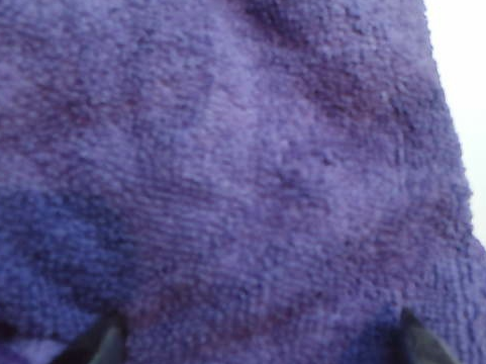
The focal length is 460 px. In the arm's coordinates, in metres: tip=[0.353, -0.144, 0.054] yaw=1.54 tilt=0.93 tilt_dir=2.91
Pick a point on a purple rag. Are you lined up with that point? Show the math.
Purple rag: pixel (217, 152)
Spot straight below the gripper: (254, 326)
Gap right in the image ≈ -0.012 m
Gap up in the image ≈ 0.036 m
Image right, in the arm's axes = (cos(yaw), sin(yaw)) = (cos(1.54), sin(1.54)) = (0.031, 1.000)
Image up, in the arm's axes = (-sin(yaw), cos(yaw)) = (-1.000, 0.031)
Move = gap right × image right + gap up × image up = -0.012 × (0.031, 1.000) + 0.036 × (-1.000, 0.031) = (-0.036, -0.011) m
Target = tip + move = (0.353, -0.144) + (-0.036, -0.011) = (0.317, -0.155) m
Length of the move = √((-0.036)² + (-0.011)²) = 0.038 m
Lined up (within 0.02 m)? 0.038 ≥ 0.02, so no
